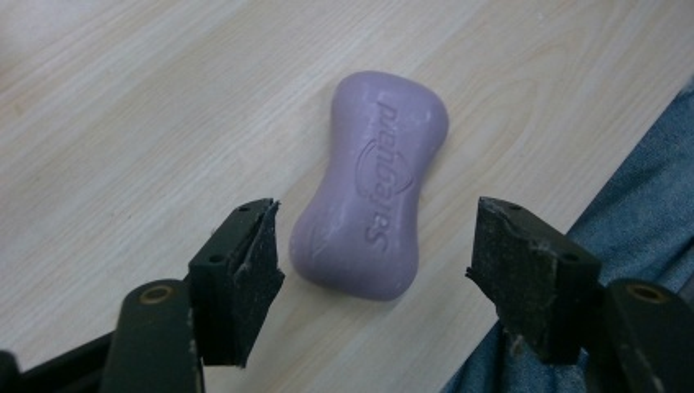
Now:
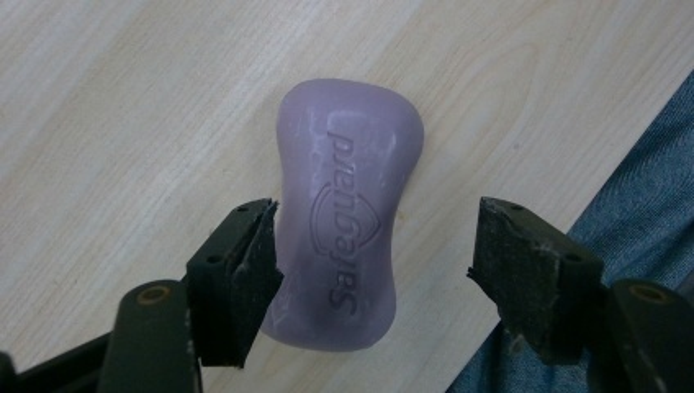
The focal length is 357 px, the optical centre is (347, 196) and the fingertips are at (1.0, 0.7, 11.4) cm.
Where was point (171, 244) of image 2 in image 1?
[220, 196]
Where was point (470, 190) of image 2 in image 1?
[482, 186]
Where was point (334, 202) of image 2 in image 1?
[377, 155]
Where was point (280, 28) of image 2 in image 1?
[339, 41]
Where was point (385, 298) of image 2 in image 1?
[412, 247]
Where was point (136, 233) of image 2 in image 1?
[193, 181]
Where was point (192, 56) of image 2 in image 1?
[266, 51]
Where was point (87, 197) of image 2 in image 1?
[158, 146]
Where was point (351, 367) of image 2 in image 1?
[369, 333]
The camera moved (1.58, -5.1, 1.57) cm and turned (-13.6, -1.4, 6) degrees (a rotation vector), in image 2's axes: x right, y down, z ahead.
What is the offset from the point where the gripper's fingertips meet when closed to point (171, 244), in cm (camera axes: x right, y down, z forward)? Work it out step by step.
In image 1: (220, 196)
Lens distortion: small
Without the rotation = (220, 196) rotated by (13.6, 1.4, -6) degrees = (223, 123)
Shift in y = 123 - 244 = -121 px
Pixels from centre = 123 - 196 = -73 px
Depth = (focal length * move down - pixels from centre * move ahead) / shift = (357 * (-5.1) - (-73) * 1.57) / (-121) = (-1820.7 - (-114.61)) / (-121) = -1706.09 / (-121) = 14.1 cm
Right of the camera = (x - centre x) * depth / focal length = (171 - 347) * 14.1 / 357 = -7.0 cm
Down from the camera = (y - centre y) * depth / focal length = (244 - 196) * 14.1 / 357 = 1.9 cm
From the fingertips = (right, down, depth) - fingertips = (-7.0, 1.9, 14.1) - (1.0, 0.7, 11.4) = (-8.0, 1.2, 2.7) cm
Between the fingers? no
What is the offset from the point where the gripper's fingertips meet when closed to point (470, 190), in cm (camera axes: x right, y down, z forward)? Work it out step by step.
In image 1: (482, 186)
Lens distortion: small
Without the rotation = (482, 186) rotated by (13.6, 1.4, -6) degrees = (491, 83)
Shift in y = 83 - 190 = -107 px
Pixels from centre = 83 - 196 = -113 px
Depth = (focal length * move down - pixels from centre * move ahead) / shift = (357 * (-5.1) - (-113) * 1.57) / (-107) = (-1820.7 - (-177.41)) / (-107) = -1643.29 / (-107) = 15.4 cm
Right of the camera = (x - centre x) * depth / focal length = (470 - 347) * 15.4 / 357 = 5.3 cm
Down from the camera = (y - centre y) * depth / focal length = (190 - 196) * 15.4 / 357 = -0.3 cm
From the fingertips = (right, down, depth) - fingertips = (5.3, -0.3, 15.4) - (1.0, 0.7, 11.4) = (4.3, -1.0, 4.0) cm
Between the fingers? no
